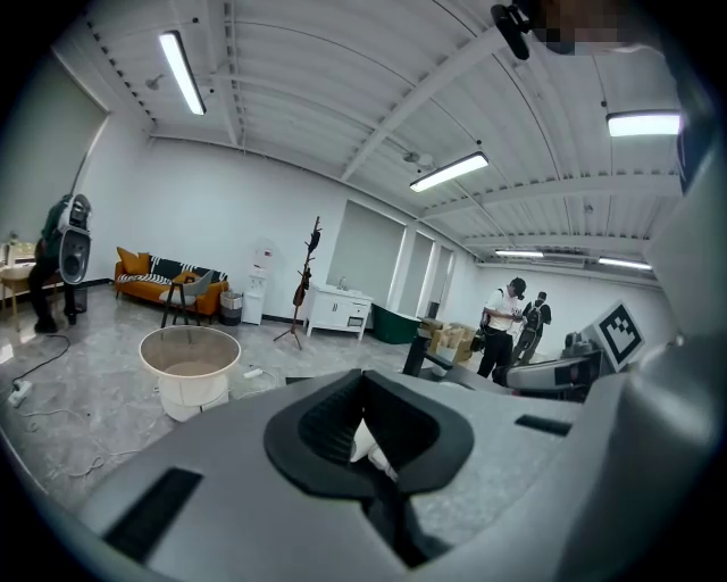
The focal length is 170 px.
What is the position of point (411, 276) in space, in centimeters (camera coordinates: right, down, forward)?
(120.7, -30.3, 413.5)

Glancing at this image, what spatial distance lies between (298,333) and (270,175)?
2677 millimetres

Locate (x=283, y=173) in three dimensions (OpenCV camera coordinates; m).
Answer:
(-1.368, -1.995, 2.470)

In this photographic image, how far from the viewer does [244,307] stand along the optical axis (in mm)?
2220

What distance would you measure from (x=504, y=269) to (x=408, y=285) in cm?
324.0

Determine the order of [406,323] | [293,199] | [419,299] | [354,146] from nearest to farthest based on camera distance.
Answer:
[354,146]
[293,199]
[406,323]
[419,299]

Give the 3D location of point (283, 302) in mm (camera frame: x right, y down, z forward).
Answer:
(-1375, 241, 2802)

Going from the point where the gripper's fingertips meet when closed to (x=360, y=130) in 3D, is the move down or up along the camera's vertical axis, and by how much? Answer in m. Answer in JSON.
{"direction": "up", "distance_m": 2.072}

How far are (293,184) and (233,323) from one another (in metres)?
2.432

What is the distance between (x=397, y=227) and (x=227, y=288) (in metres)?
3.522

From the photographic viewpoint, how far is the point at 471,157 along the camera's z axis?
131.3 centimetres

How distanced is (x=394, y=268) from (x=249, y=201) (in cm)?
317.2

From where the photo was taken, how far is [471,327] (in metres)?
3.185

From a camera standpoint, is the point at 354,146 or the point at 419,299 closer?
the point at 354,146

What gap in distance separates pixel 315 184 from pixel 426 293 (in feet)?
11.881

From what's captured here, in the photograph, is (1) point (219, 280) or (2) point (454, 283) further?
(2) point (454, 283)

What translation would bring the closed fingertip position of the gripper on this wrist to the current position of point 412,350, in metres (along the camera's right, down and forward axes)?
(0.152, 0.145, 0.411)

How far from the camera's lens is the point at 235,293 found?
2.211 meters

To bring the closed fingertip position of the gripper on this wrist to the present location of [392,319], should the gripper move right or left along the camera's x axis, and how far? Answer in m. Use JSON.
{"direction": "right", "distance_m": 0.528}

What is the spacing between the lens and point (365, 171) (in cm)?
264.9

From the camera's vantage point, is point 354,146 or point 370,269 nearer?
point 354,146

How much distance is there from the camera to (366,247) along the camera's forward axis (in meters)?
3.443

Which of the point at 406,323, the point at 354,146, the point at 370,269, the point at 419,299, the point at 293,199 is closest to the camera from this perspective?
the point at 354,146

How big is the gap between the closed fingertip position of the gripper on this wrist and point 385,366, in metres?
2.349

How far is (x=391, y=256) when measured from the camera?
3788 millimetres

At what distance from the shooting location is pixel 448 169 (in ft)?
5.318

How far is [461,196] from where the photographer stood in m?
2.583
